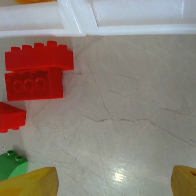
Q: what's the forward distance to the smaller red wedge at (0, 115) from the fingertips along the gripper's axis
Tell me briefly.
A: 4.0 inches in the pointing direction.
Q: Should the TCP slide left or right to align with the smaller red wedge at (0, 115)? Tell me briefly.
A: left
